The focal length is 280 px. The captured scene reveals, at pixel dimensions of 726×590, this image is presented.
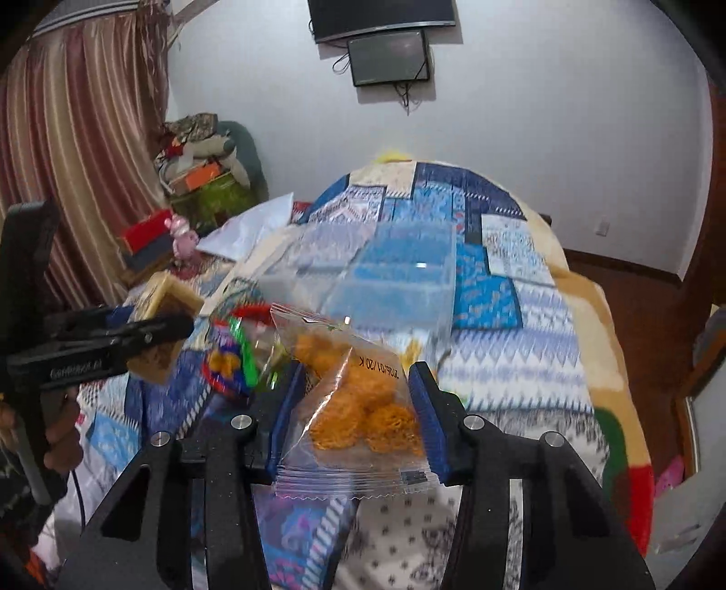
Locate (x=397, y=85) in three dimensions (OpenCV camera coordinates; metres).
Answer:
(0.215, -1.087, 1.095)

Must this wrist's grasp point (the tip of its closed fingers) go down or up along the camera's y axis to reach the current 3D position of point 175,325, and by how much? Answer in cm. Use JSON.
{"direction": "up", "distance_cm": 2.1}

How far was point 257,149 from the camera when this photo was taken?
5.248ft

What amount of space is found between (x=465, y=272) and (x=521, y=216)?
0.30 metres

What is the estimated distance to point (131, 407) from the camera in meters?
0.30

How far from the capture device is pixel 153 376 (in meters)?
0.15

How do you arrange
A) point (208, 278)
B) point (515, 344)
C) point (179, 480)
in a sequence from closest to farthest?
point (179, 480)
point (515, 344)
point (208, 278)

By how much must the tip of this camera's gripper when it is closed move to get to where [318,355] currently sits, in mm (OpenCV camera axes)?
(-17, -13, -9)

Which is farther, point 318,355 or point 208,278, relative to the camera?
point 208,278

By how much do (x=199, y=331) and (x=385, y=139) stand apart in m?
1.36

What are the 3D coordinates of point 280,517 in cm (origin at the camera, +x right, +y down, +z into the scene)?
(-6.0, 17.7, 17.4)

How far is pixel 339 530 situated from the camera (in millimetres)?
164

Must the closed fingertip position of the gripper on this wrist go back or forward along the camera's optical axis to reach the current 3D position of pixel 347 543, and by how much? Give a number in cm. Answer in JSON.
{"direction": "forward", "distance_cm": 2.6}

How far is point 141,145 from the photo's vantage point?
1.26 metres

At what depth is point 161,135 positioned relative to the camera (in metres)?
1.46

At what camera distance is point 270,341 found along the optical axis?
27.1 centimetres

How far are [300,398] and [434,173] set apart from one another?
0.71m

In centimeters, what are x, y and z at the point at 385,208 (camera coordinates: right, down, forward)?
(7.0, -21.5, 62.3)

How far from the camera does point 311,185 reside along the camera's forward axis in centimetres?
166.9

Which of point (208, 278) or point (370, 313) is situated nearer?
point (370, 313)

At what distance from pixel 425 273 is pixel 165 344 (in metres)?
0.36

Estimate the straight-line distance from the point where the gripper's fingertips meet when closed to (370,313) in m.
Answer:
0.20

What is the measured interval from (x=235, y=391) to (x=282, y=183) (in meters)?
1.74

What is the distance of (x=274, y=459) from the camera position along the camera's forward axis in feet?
0.22

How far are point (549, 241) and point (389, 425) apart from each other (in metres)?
0.60

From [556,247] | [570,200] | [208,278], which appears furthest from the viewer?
[570,200]

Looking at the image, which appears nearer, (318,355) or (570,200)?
(318,355)
